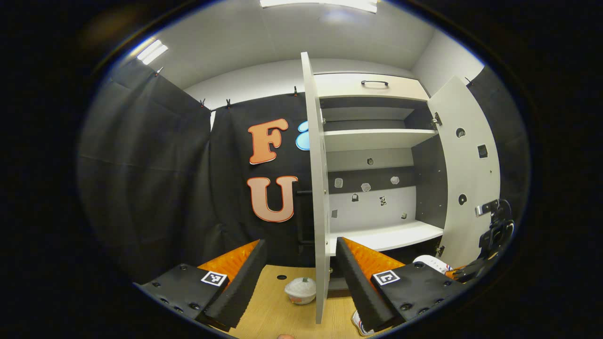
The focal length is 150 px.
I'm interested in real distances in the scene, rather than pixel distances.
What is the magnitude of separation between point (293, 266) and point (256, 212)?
1.655ft

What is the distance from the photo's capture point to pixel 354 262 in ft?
0.296

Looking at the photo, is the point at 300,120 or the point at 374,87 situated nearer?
the point at 374,87

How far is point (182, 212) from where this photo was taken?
599 millimetres

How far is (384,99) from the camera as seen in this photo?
45.6 cm

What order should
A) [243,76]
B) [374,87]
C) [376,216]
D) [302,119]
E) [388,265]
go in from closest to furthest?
1. [388,265]
2. [374,87]
3. [376,216]
4. [302,119]
5. [243,76]

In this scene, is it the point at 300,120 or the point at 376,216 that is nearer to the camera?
the point at 376,216

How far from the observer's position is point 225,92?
5.781 ft

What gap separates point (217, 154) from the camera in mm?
918

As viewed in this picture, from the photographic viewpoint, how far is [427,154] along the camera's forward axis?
0.480 meters

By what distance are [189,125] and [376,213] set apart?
1.211 meters

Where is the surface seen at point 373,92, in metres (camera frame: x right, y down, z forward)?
(0.274, -0.337, 0.444)

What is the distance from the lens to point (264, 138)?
0.912 m

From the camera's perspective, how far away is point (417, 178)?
57.6 centimetres

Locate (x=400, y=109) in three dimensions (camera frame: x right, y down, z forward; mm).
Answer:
(448, -312, 514)

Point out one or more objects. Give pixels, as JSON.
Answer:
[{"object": "shoe", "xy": [431, 261]}, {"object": "small round white toy", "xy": [301, 289]}]

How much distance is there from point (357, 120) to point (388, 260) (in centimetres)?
70.7

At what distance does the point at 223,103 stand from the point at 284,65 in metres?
1.278
